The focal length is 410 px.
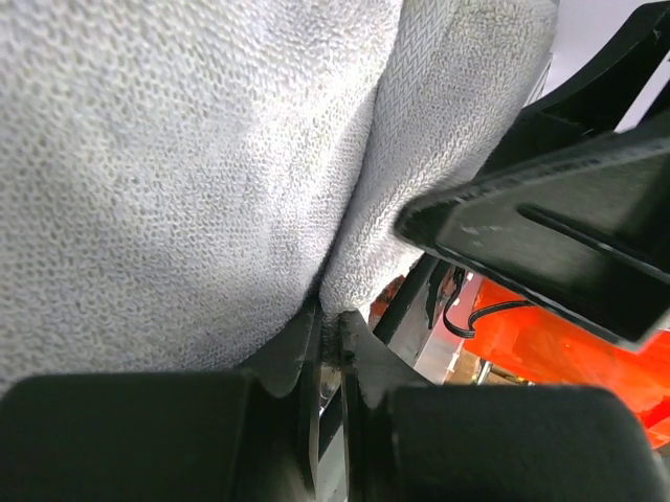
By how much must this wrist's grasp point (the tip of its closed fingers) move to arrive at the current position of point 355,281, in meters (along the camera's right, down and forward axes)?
(0.008, -0.010, -0.007)

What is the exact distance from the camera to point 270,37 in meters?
0.08

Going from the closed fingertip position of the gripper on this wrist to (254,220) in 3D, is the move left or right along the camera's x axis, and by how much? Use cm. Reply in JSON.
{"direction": "left", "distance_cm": 1.7}

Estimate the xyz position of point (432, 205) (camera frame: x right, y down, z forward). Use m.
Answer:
(0.030, -0.015, 0.128)

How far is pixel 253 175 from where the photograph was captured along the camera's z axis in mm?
91

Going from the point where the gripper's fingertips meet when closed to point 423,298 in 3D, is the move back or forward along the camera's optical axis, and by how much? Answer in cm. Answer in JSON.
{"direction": "forward", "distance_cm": 19.0}

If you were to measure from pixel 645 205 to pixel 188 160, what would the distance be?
124mm

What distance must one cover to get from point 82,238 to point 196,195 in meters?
0.02

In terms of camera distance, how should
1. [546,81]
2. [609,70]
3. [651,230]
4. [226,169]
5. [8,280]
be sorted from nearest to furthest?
1. [8,280]
2. [226,169]
3. [651,230]
4. [609,70]
5. [546,81]

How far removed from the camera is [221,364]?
4.05 inches

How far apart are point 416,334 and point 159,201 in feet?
1.03

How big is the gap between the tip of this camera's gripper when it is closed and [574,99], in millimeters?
124

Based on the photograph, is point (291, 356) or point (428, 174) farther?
point (428, 174)

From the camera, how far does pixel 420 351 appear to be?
406 mm

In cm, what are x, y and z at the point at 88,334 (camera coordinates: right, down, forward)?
(-4.1, 1.3, 6.7)

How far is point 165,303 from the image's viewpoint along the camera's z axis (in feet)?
0.26

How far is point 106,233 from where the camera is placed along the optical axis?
64 mm

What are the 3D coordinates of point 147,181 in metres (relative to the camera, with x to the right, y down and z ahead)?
(-0.032, -0.012, 0.068)

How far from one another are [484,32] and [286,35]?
6.8 centimetres

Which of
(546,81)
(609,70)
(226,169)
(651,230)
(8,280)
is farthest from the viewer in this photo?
(546,81)

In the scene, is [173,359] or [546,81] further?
[546,81]

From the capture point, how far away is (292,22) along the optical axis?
8.5 centimetres

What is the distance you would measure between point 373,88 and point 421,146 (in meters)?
0.02

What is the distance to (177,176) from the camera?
0.239ft

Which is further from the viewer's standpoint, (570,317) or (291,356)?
(570,317)

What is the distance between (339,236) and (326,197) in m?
0.02

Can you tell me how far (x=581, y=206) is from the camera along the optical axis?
0.393 ft
